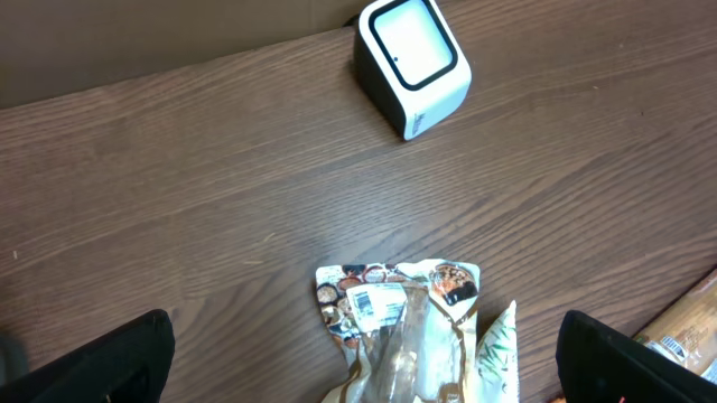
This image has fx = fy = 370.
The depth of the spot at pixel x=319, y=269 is 0.331 m.
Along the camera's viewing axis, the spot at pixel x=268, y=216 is 0.370 m out.
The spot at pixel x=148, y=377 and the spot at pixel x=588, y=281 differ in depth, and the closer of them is the spot at pixel x=148, y=377.
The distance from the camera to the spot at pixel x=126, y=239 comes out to 0.351 m.
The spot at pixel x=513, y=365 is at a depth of 0.317 m.
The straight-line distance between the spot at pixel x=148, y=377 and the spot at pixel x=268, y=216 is 0.289 m.
